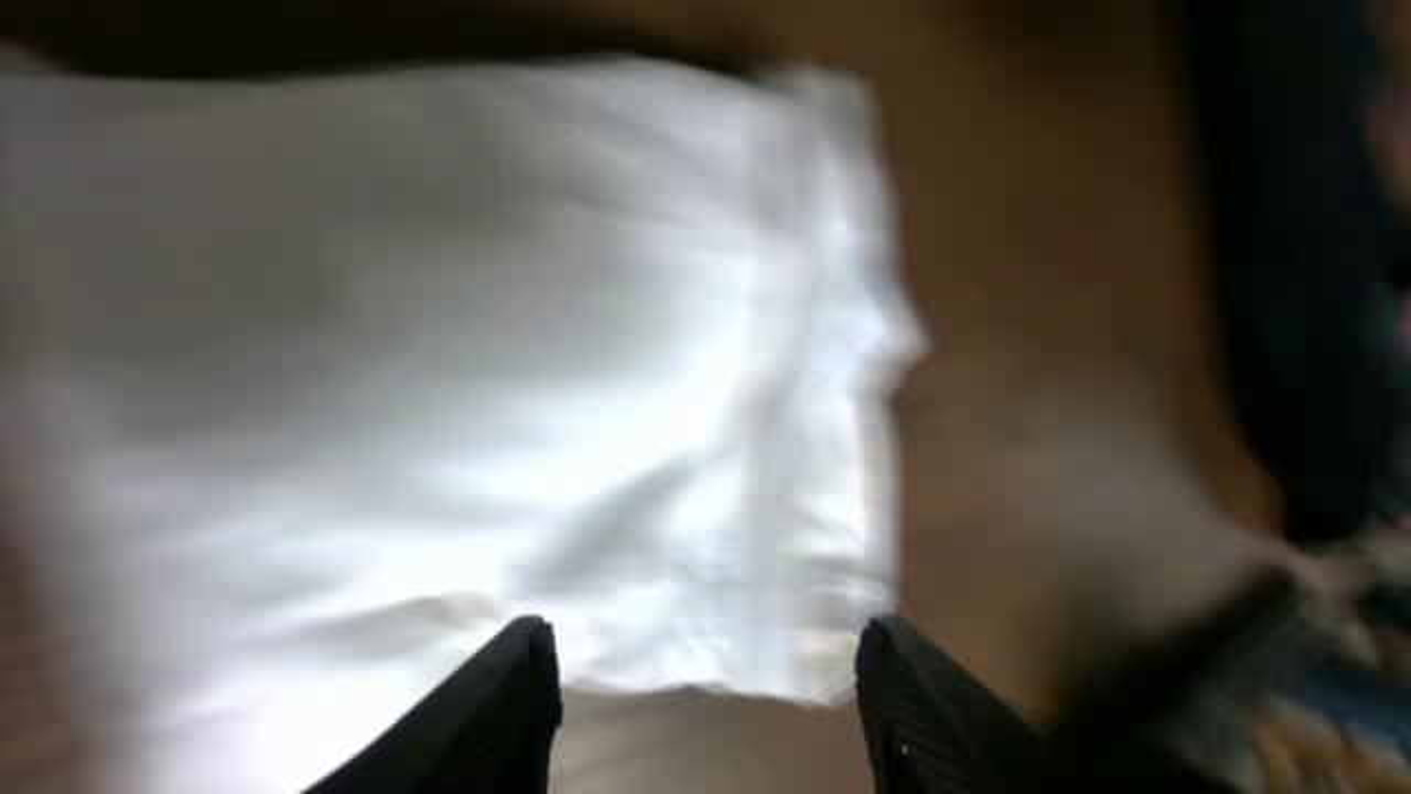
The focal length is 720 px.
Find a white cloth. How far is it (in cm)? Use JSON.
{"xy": [424, 406], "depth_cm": 20.6}
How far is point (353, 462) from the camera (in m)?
0.199
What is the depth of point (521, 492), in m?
0.222
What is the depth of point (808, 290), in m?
0.264
